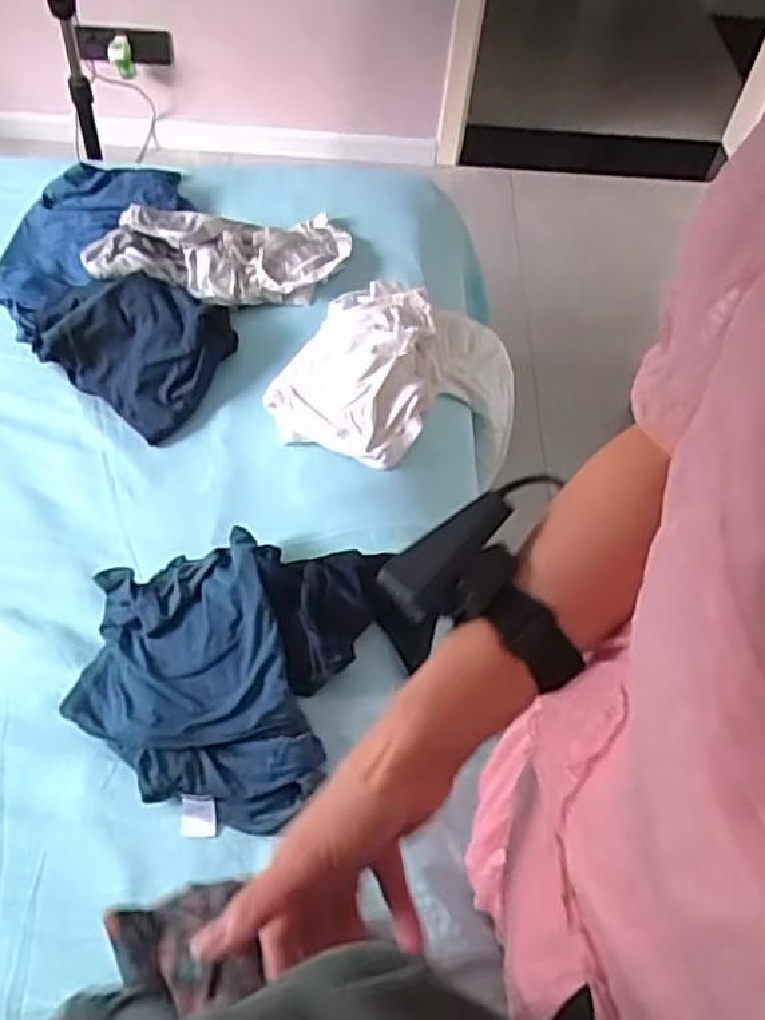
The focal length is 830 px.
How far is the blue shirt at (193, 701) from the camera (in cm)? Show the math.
Edge pixels: (177, 559), (267, 836)
Actual size ≈ 26.3 cm
Size in pixels = √((267 - 177)² + (836 - 559)²) = 291 px
Distance from the camera = focal length · actual size / size in pixels = 830 · 26.3 / 291 = 75.0 cm
